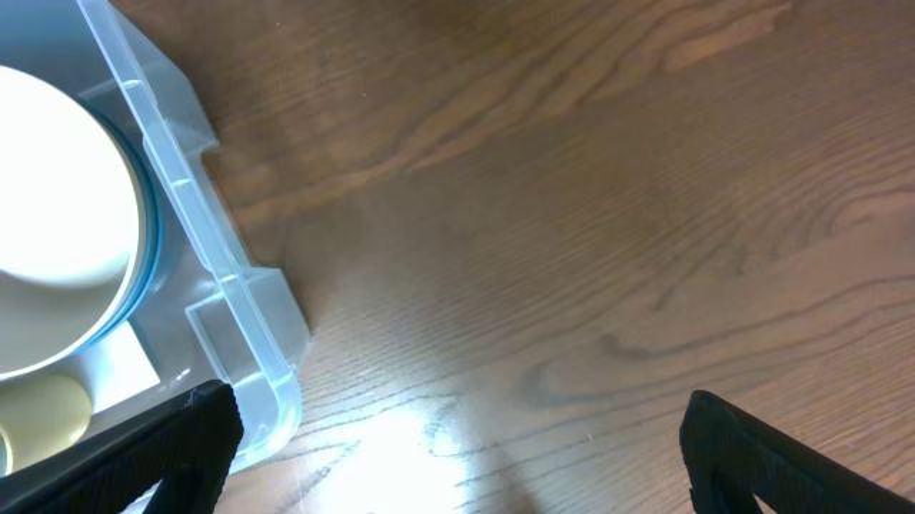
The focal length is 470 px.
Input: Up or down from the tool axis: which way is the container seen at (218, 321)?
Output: down
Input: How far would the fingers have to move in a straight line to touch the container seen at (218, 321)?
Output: ~0.305 m
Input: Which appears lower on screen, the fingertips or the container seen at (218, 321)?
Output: the fingertips
